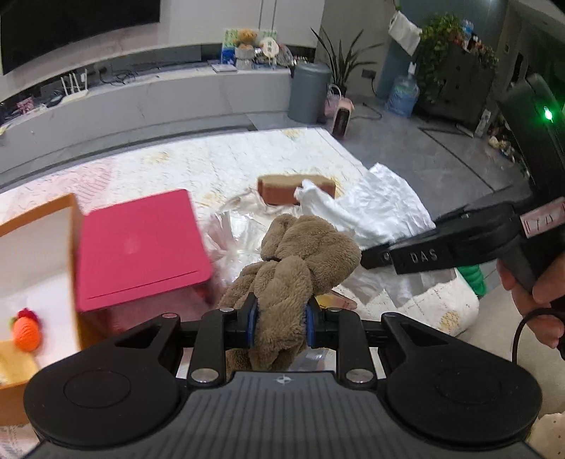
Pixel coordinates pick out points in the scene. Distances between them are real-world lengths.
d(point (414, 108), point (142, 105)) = 2.473m
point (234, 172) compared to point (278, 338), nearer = Point (278, 338)
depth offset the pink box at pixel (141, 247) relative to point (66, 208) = -0.043m
